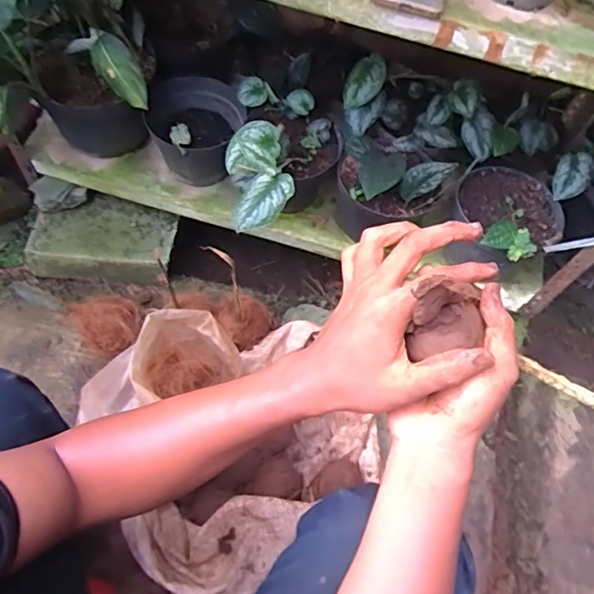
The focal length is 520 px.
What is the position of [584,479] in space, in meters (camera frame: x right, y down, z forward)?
(0.522, 0.332, 0.942)

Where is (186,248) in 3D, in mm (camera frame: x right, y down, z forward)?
(-209, -92, 977)

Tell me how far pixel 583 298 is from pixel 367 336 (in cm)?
99.2

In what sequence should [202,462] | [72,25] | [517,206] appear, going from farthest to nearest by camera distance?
[72,25] > [517,206] > [202,462]

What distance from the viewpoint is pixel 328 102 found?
1015 mm

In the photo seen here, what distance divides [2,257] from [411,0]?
2.880 feet

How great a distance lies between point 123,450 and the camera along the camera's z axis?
0.43 metres

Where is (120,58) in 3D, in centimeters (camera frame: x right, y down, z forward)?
(-25.9, -34.9, 75.8)

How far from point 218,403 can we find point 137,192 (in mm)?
625

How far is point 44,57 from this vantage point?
841mm

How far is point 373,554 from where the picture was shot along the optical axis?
0.37 meters

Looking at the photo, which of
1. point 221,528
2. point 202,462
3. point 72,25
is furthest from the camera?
point 72,25

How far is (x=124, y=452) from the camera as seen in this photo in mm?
426

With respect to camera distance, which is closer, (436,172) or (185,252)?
(436,172)

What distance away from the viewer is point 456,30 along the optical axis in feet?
1.80

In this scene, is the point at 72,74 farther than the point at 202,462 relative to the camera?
Yes

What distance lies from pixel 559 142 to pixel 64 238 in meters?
0.92

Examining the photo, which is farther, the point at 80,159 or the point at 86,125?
the point at 80,159

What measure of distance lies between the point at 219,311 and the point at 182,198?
0.22 m

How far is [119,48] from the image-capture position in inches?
29.78

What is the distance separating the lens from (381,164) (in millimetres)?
828

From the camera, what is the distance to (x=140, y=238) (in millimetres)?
1000

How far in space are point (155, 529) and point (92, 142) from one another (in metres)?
0.66
